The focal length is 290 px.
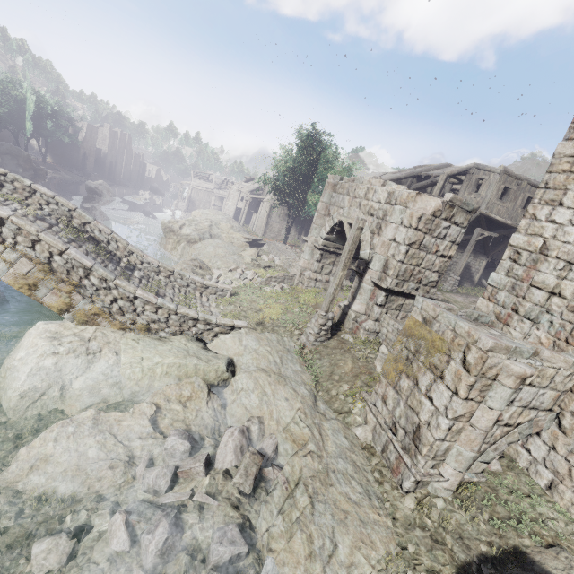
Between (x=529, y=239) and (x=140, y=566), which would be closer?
(x=140, y=566)

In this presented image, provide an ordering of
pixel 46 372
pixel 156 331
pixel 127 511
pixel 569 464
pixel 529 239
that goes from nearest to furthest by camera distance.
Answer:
pixel 127 511 → pixel 569 464 → pixel 529 239 → pixel 46 372 → pixel 156 331

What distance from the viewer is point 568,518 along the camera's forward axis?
215 inches

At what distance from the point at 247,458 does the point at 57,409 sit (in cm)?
516

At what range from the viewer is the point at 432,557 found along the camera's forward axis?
502 centimetres

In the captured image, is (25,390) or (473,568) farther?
(25,390)

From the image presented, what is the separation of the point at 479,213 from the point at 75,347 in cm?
2331

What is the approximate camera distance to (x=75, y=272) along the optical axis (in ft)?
28.1

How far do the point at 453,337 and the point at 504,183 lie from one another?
767 inches

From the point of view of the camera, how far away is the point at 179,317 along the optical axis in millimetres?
10148

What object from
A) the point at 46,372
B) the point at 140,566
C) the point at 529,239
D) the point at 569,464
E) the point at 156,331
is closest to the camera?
the point at 140,566

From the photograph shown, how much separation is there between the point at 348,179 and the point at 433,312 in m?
10.5

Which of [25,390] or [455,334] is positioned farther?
[25,390]

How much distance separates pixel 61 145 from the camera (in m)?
59.8

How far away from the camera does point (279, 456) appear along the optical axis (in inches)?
269

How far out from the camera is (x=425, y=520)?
18.2ft

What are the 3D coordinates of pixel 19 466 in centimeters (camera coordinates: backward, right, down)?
(-557, -520, 349)

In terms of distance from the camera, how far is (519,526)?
5.32m

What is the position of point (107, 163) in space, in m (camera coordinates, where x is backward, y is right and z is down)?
(-71.62, -44.88, -30.78)

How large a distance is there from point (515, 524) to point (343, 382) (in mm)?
4646

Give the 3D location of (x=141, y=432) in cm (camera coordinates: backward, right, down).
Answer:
(-646, -328, 328)

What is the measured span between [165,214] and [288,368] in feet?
171

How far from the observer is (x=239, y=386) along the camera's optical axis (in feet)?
27.6
